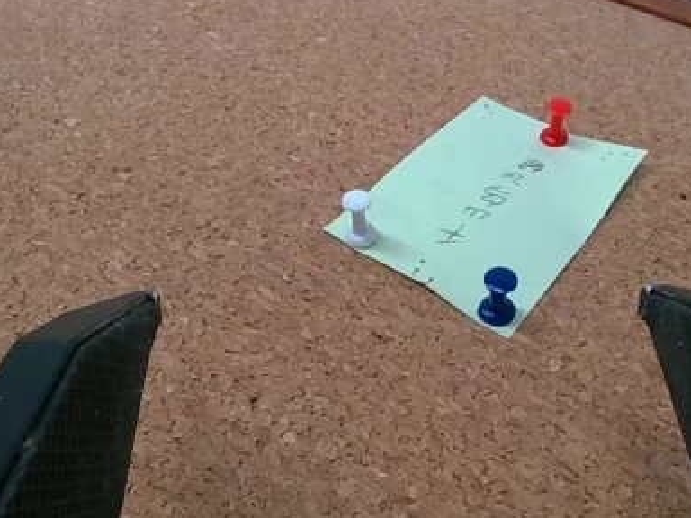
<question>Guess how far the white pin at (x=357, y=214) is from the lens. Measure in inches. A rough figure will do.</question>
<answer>roughly 6 inches</answer>
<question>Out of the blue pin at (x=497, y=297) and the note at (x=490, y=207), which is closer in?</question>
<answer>the blue pin</answer>
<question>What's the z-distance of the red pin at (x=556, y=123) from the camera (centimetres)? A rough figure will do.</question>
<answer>roughly 19 centimetres</answer>
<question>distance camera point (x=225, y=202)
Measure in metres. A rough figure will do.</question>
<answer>roughly 0.18 metres</answer>
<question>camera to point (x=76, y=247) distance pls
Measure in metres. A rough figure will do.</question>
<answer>roughly 0.16 metres</answer>
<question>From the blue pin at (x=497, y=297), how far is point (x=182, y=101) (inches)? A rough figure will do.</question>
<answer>roughly 4 inches</answer>
